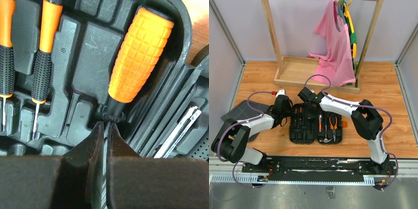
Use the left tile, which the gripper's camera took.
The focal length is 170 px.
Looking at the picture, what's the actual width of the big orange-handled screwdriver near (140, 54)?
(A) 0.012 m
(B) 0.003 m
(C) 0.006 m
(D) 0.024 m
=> D
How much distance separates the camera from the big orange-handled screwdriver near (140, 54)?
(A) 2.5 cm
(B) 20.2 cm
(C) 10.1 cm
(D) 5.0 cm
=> C
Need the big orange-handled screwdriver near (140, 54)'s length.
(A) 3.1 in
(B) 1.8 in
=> A
